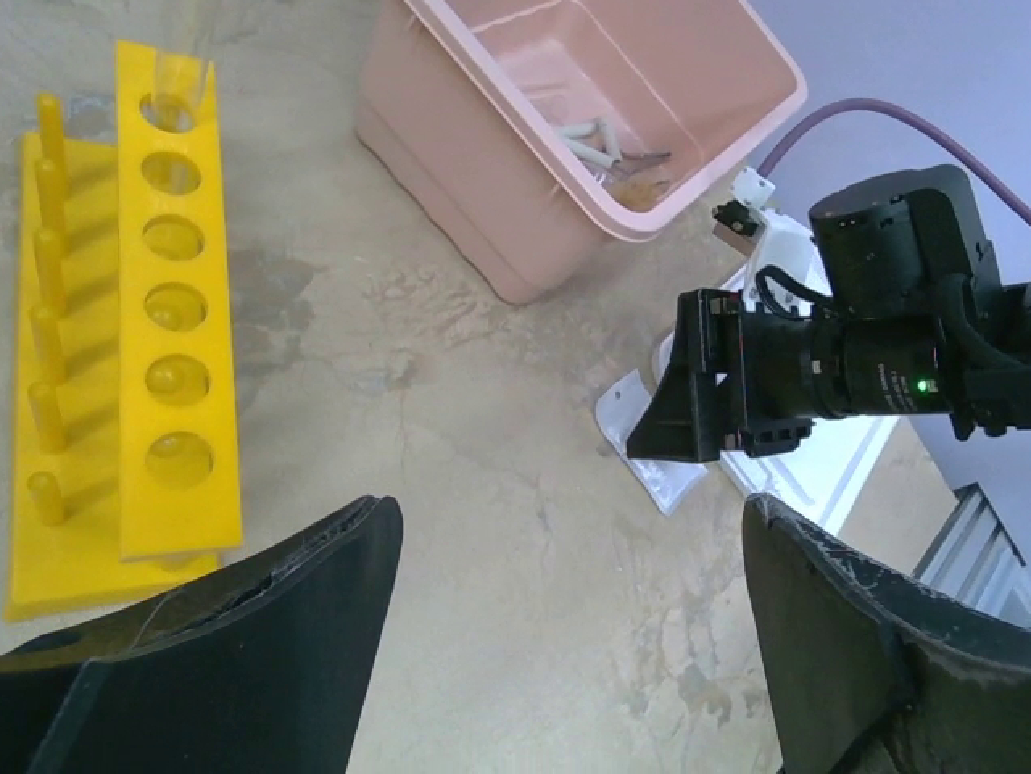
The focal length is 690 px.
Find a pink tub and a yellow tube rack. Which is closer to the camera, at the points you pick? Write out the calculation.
Pink tub: pixel (487, 71), depth: about 34.3 cm
Yellow tube rack: pixel (126, 520), depth: about 23.9 cm
Comparison: 23.9 < 34.3
Closer to the camera: yellow tube rack
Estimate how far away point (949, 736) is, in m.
0.062
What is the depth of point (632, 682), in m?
0.430
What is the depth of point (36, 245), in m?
0.276
